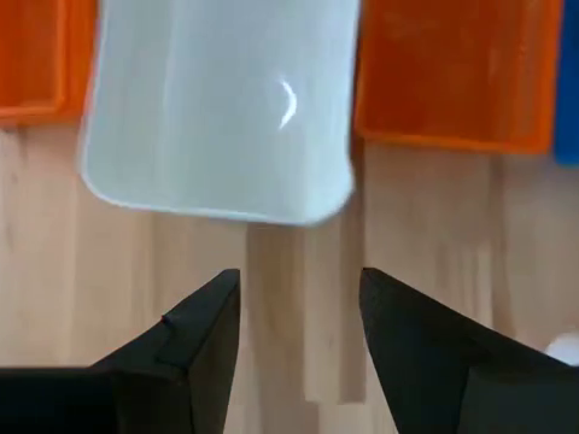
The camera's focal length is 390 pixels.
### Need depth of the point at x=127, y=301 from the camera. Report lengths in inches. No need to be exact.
roughly 11 in

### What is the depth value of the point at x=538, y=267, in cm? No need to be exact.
roughly 29 cm

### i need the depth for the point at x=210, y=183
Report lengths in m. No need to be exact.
roughly 0.30 m

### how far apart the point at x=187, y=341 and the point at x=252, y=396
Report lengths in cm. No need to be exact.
roughly 25 cm

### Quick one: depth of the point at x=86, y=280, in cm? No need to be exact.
roughly 29 cm

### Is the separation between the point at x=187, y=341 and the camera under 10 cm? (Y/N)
Y

